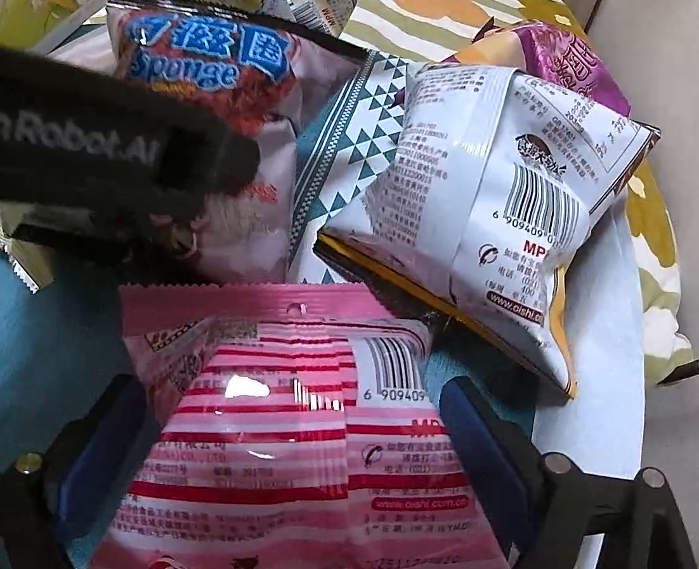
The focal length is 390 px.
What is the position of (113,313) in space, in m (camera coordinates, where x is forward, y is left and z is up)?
(0.137, 0.095, -0.012)

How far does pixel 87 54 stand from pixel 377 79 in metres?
0.188

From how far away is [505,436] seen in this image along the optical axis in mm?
80

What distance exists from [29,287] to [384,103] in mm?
212

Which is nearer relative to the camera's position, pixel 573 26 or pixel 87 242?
pixel 87 242

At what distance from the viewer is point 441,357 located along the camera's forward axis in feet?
0.468

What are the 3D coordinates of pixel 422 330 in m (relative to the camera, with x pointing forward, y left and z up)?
(0.140, -0.027, -0.017)

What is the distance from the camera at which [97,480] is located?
0.207ft

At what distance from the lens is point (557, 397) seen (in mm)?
120

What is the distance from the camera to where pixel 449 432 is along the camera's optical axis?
0.326ft

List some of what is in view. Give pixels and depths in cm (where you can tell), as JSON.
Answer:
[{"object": "pink striped snack bag", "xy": [290, 450]}, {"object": "white snack bag", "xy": [491, 196]}, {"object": "purple chip bag", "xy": [561, 58], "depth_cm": 14.5}]

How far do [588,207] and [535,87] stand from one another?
43 millimetres

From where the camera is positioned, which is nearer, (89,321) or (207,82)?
(207,82)

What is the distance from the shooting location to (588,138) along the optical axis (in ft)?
0.357

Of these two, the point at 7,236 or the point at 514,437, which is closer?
the point at 514,437

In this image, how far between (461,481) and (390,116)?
185 mm

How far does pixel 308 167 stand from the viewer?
0.177 meters

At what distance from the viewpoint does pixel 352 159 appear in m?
0.183
